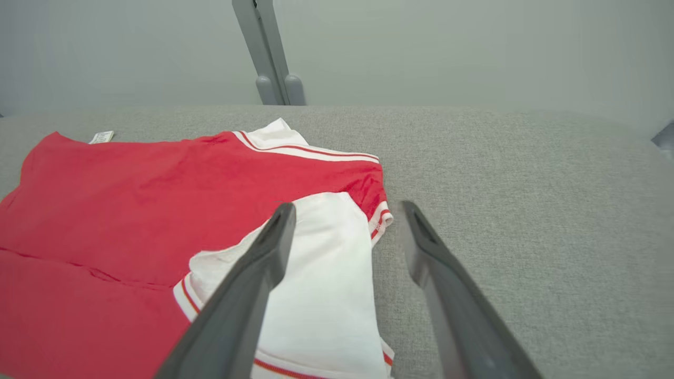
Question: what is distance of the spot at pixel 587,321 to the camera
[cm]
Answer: 17.8 centimeters.

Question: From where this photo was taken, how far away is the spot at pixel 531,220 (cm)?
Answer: 22.5 centimeters.

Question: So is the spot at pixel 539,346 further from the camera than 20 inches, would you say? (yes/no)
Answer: No.

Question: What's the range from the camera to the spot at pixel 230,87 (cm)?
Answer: 64.7 centimeters.

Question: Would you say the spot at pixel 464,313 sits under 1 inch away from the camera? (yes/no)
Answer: No.

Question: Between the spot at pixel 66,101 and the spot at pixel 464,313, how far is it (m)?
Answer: 1.113 meters.

